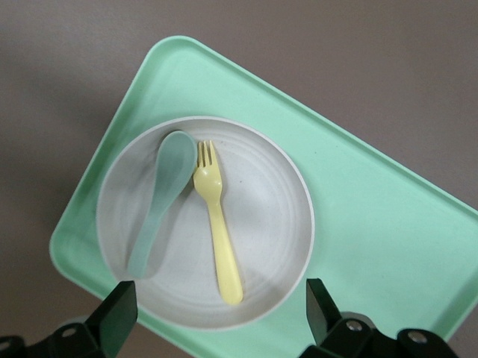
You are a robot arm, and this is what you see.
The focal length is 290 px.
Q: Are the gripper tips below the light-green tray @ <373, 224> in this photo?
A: Yes.
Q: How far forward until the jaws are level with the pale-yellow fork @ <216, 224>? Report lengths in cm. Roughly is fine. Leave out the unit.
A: 11
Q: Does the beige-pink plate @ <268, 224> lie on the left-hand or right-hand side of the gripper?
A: right
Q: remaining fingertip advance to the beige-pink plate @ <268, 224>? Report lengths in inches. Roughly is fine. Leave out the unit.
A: 4
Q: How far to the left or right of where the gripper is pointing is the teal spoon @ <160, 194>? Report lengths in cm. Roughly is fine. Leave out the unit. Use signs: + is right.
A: -6
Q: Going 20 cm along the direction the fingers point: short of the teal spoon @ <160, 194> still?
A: No.
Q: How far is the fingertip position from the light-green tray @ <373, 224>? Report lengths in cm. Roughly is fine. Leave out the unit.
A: 17
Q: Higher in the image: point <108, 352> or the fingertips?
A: The fingertips.
